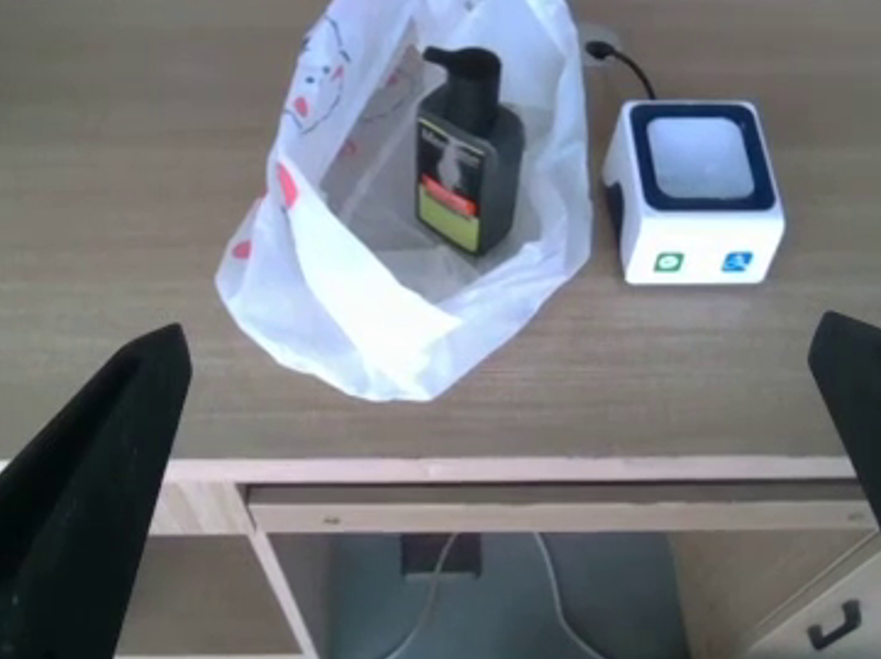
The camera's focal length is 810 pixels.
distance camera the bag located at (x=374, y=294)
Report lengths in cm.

around 39.5 cm

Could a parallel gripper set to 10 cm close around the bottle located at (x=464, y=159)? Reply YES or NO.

YES

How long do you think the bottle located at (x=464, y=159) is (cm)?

around 12.8 cm

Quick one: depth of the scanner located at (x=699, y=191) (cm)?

around 47.9 cm

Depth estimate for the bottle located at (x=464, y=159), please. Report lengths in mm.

around 457 mm

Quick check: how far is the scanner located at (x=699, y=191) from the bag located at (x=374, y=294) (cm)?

around 21.8 cm

